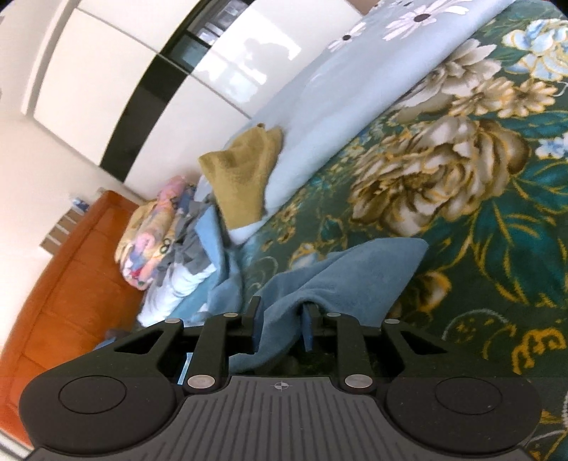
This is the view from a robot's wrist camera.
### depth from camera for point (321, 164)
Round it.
Roughly 44 centimetres.

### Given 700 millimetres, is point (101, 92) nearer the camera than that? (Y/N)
N

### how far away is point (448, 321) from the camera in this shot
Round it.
It's about 15 centimetres away.

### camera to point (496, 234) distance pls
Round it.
Estimated at 15 centimetres.

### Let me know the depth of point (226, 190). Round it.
It's 51 centimetres away.

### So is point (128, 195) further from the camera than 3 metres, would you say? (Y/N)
N

